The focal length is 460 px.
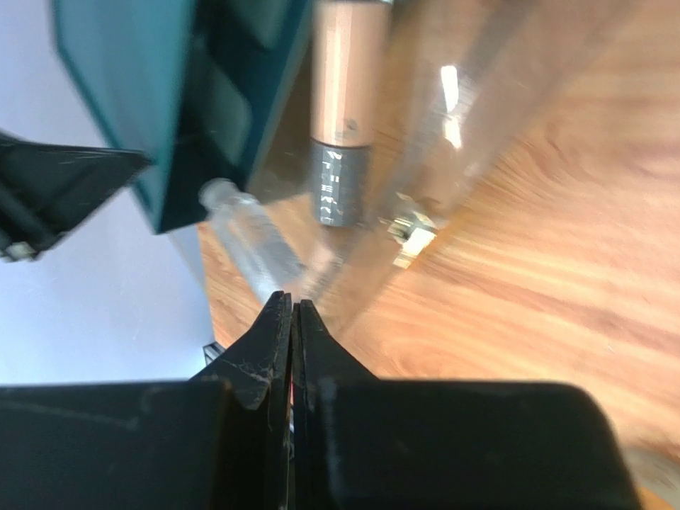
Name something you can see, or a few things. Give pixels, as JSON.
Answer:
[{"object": "clear bottle", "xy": [258, 239]}]

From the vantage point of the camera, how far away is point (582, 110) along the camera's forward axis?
0.826 feet

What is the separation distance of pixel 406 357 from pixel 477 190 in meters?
0.17

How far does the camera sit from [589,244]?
0.27m

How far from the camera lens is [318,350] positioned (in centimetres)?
9.6

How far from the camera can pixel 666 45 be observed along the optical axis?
0.721ft

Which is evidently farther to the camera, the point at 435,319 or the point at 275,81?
the point at 435,319

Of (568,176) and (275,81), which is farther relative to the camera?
(275,81)

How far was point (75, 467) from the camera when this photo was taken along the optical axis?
2.9 centimetres

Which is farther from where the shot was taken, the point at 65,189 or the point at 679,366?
the point at 65,189

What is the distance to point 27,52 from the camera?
0.52 m

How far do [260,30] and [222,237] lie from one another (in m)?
0.15

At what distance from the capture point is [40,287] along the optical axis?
1.931ft

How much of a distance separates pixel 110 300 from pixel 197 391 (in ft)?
2.34

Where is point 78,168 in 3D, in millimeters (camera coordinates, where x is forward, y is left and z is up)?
(279, 169, 56)

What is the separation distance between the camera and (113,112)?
34.1 centimetres

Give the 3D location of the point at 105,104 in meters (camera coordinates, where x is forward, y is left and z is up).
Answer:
(0.350, 0.189, 0.122)

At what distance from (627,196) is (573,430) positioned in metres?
0.26
